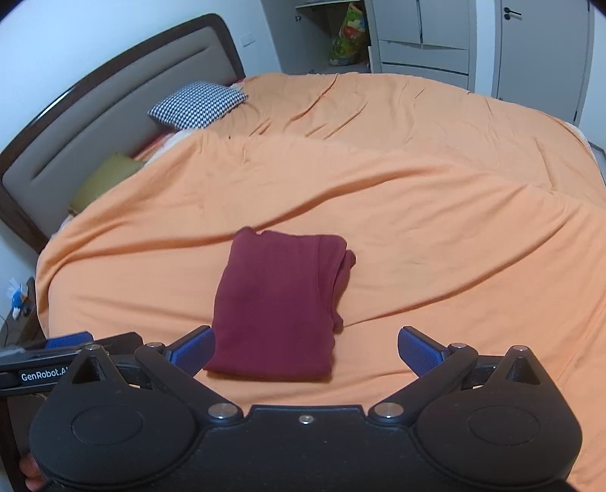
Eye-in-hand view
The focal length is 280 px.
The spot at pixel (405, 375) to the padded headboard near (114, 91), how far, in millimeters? 1646 millimeters
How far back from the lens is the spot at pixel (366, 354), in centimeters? Around 39.4 centimeters.
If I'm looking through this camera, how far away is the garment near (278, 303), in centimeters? Roughly 44.5 centimeters from the viewpoint.
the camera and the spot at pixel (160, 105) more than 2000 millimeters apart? no
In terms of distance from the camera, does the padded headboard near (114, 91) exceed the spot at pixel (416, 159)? yes
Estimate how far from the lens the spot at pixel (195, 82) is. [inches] Maybe 52.8 inches.
